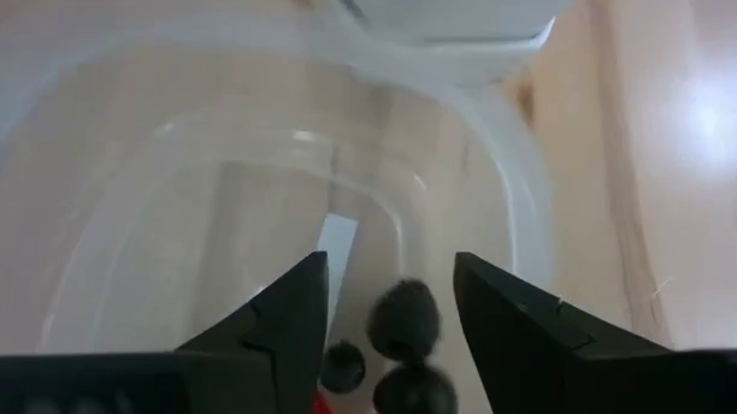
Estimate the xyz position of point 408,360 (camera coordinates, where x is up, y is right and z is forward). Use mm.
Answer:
(-49, 13, 125)

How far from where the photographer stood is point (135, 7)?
17.4cm

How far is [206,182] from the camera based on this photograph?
0.152 metres

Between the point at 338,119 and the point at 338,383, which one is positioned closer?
the point at 338,383

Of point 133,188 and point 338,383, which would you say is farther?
point 133,188

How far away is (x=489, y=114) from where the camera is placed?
174 mm

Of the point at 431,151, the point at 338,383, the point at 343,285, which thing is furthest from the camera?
the point at 431,151

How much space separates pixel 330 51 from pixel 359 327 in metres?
0.117

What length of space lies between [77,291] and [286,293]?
106 millimetres

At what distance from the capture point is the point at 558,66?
0.185 m

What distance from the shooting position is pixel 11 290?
0.134 metres

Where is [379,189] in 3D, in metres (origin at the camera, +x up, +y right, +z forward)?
(0.007, 0.005, 0.159)

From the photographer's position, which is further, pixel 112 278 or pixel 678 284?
pixel 678 284

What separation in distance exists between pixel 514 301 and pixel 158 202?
131 millimetres

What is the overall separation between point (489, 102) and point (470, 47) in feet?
0.095

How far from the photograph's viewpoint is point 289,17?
0.178m

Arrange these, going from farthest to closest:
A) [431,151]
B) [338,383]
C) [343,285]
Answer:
[431,151], [343,285], [338,383]

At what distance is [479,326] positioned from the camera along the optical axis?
3.60 inches

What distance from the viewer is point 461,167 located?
0.165m

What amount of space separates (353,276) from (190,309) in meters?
0.059

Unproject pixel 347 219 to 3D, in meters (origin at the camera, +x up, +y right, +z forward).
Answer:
(-0.005, -0.008, 0.153)

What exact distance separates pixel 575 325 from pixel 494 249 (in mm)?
89

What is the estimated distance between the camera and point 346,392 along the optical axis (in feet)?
0.416
